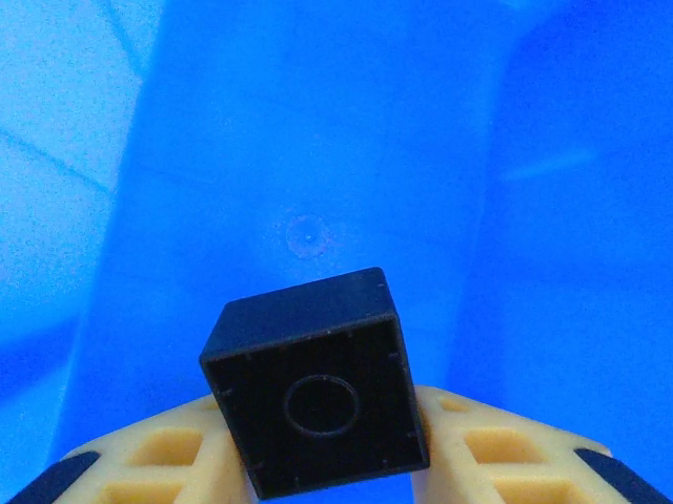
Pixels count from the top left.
Ignore everything else; how wide is the black lego at (x=317, y=392)? (Unit: centimetres) Just the number.
Answer: 3.2
How far apart, point to point, are the blue containers at (x=317, y=135) and the black lego at (x=317, y=392)? (Unit: centimetres) Just the number.
Answer: 9.9
